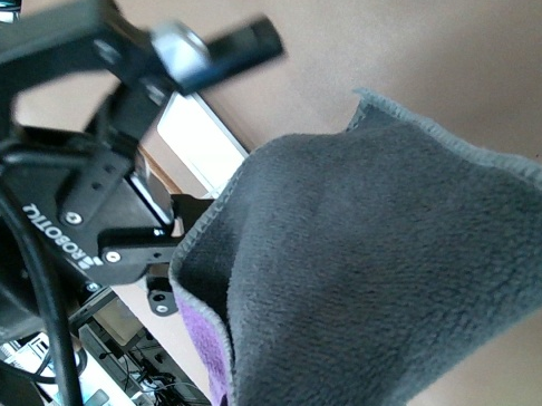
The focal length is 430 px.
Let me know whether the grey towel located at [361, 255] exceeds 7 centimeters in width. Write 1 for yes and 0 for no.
1
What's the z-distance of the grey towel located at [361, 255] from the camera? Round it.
0.13 meters
